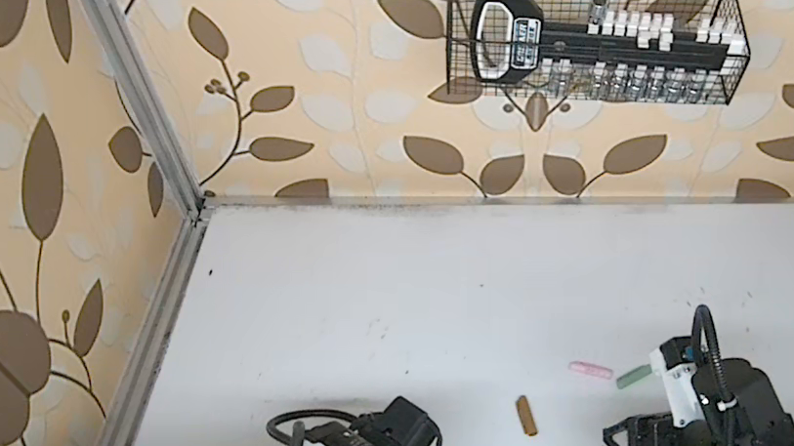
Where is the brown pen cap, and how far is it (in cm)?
(528, 422), 95.7 cm
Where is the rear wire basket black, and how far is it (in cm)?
(536, 16), 83.0 cm
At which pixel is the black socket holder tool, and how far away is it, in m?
(608, 55), 0.855 m
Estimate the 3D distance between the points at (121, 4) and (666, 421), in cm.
90.2
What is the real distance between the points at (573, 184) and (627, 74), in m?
0.361
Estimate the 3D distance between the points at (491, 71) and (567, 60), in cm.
9.3
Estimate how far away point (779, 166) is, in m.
1.195
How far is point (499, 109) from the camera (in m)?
1.121
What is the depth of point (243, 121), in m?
1.141
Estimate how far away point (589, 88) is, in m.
0.899
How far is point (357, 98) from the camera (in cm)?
110.4
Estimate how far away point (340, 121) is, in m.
1.138
